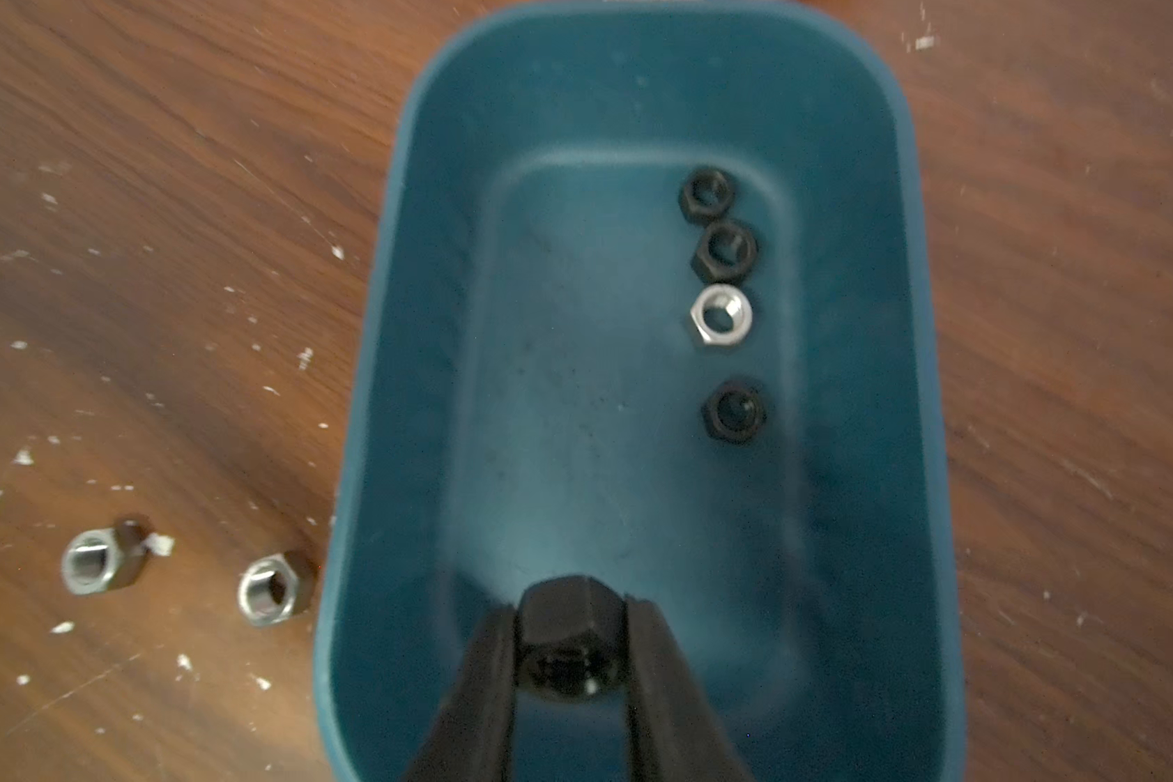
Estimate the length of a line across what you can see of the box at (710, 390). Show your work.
True span ≈ 16.8 cm
Opposite edges: (354, 390), (939, 390)
Apparent span = 939 - 354 = 585 px
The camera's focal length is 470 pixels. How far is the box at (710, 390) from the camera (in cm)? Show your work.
Depth = focal length · true span / apparent span = 470 · 16.8 / 585 = 13.5 cm
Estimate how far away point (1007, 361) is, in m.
0.192
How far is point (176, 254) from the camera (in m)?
0.240
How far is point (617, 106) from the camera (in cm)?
19.9
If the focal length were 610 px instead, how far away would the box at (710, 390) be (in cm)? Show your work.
Depth = focal length · true span / apparent span = 610 · 16.8 / 585 = 17.5 cm
